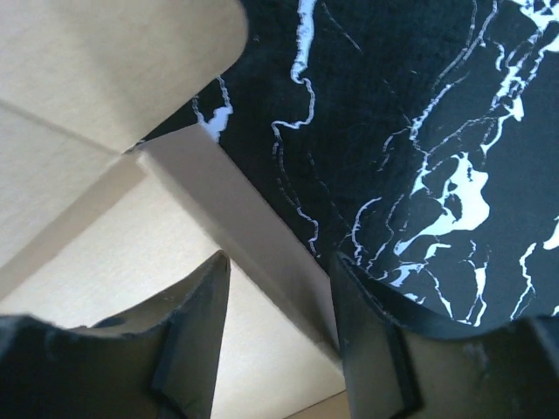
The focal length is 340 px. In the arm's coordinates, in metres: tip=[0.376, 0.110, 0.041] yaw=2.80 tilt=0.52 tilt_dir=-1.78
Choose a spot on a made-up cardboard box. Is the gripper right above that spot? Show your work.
Made-up cardboard box: at (103, 227)
Where the gripper would land: (278, 257)
Offset right in the image ≈ -0.095 m
Offset up in the image ≈ 0.002 m
Image right, in the arm's axes = (cos(yaw), sin(yaw)) = (cos(2.80), sin(2.80)) = (-0.942, 0.335)
Image up, in the arm's axes = (-sin(yaw), cos(yaw)) = (-0.335, -0.942)
Move = offset right · image right + offset up · image up = -0.095 · (-0.942, 0.335) + 0.002 · (-0.335, -0.942) = (0.089, -0.034) m
Goal = tip + move = (0.376, 0.110) + (0.089, -0.034) = (0.465, 0.076) m
Distance to move = √(0.089² + (-0.034)²) = 0.095 m
Lined up (within 0.02 m)? 0.095 ≥ 0.02, so no
